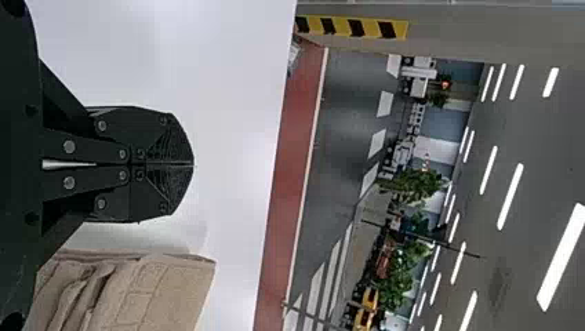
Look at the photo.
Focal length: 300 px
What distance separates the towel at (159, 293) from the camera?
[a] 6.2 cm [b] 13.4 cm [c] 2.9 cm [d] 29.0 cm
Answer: d
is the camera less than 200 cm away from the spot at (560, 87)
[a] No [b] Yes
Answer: a
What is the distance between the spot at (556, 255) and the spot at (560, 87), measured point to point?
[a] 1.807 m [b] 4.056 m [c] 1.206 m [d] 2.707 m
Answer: d
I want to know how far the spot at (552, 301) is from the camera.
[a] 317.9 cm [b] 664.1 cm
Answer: a
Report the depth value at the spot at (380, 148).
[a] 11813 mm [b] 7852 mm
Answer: b
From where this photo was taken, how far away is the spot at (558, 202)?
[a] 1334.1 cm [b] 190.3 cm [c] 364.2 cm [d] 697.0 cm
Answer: c
